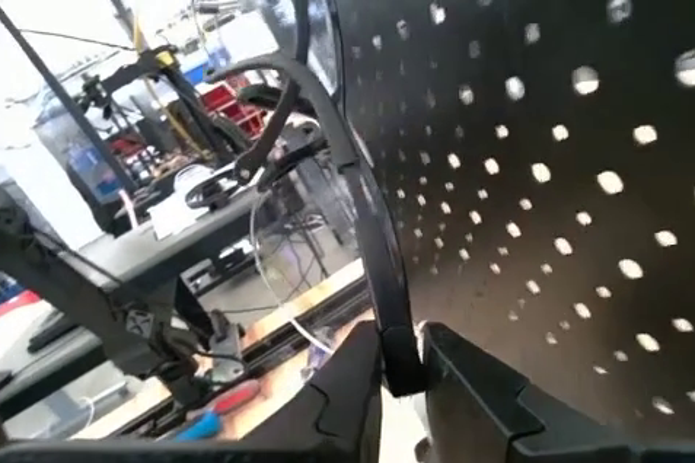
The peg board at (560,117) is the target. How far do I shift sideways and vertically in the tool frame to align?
right: 4.0 cm; up: 4.9 cm
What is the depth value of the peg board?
11.8 cm
